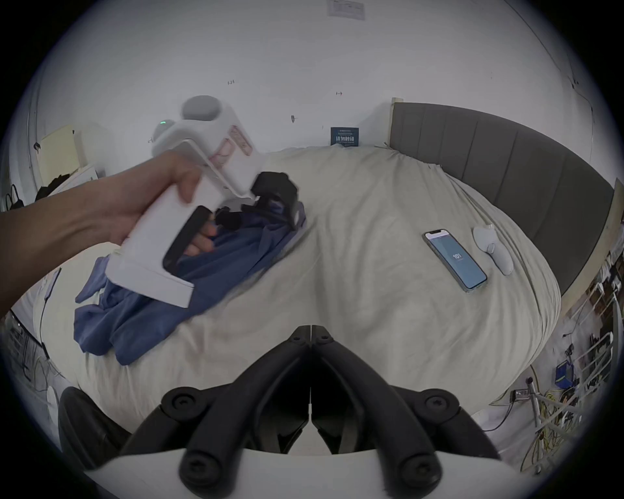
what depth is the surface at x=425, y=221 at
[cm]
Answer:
~35.4 centimeters
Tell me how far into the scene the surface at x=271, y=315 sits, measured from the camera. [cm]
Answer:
~21.8 centimeters
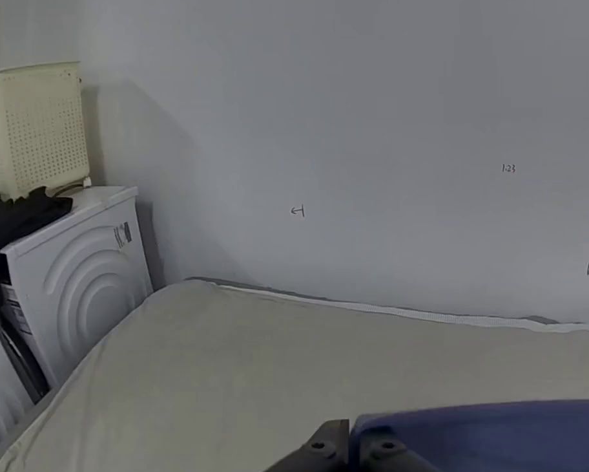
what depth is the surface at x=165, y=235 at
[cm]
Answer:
~144.1 centimeters
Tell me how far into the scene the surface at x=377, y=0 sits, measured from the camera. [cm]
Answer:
~89.7 centimeters
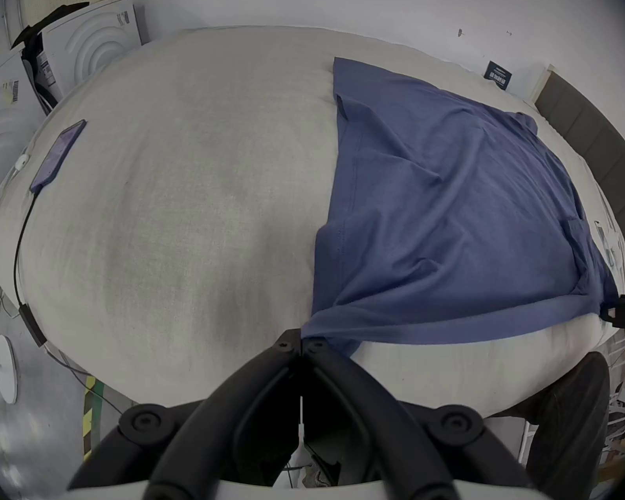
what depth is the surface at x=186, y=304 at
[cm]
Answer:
~14.9 centimeters
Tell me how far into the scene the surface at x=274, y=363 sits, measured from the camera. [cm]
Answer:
~8.0 centimeters
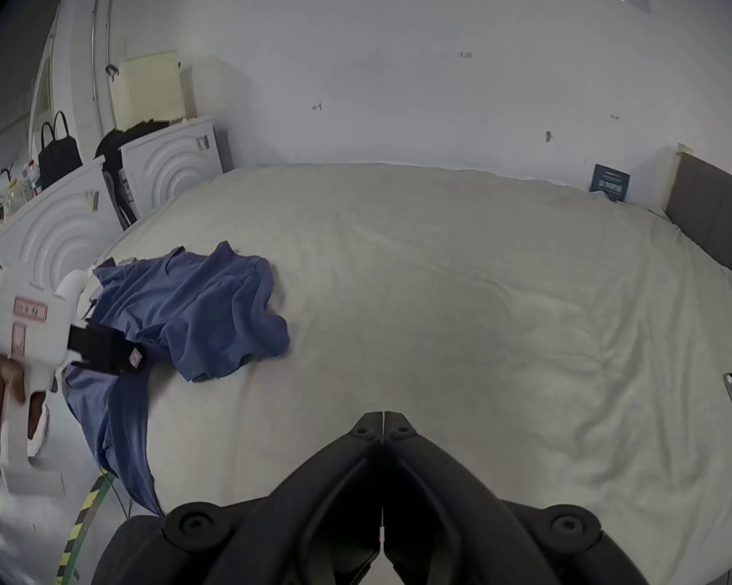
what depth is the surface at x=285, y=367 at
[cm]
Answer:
~27.8 centimeters
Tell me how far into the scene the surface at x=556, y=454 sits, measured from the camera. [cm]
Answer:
~16.8 centimeters
